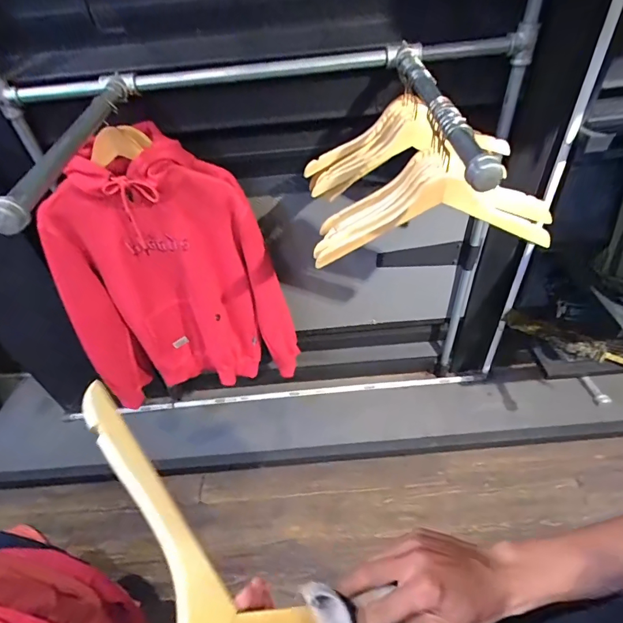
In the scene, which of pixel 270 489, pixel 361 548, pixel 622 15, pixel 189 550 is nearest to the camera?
pixel 189 550

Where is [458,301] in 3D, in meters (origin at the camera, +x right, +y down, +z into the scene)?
(0.523, -0.034, 1.411)

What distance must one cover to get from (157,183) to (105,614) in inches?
38.87

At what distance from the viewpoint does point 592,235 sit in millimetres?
1143

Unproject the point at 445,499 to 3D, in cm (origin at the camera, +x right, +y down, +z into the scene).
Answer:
(47.8, 67.1, 141.8)

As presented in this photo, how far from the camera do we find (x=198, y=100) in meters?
0.911

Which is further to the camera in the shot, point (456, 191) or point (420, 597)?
point (456, 191)

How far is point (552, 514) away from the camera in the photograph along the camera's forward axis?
1.357 metres

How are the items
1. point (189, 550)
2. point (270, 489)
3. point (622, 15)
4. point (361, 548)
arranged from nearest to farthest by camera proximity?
point (189, 550) → point (622, 15) → point (361, 548) → point (270, 489)

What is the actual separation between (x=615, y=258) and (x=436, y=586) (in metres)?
0.971

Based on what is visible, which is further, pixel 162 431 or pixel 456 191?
pixel 162 431

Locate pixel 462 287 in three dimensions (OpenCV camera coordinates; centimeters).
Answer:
(51.5, -8.1, 135.3)

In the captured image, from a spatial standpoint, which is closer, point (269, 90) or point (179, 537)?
point (179, 537)

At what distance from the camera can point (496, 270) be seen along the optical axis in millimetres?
1288

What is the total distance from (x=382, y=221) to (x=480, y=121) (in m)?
0.575

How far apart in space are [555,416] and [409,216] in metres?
1.234

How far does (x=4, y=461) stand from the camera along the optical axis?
4.997ft

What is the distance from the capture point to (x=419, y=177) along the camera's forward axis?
66.4 cm

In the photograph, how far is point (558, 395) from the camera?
1552mm

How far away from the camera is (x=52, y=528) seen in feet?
4.874

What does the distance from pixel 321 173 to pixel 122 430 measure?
0.716 meters

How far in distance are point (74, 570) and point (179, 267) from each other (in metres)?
0.748

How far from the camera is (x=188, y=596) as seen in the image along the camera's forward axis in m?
0.294
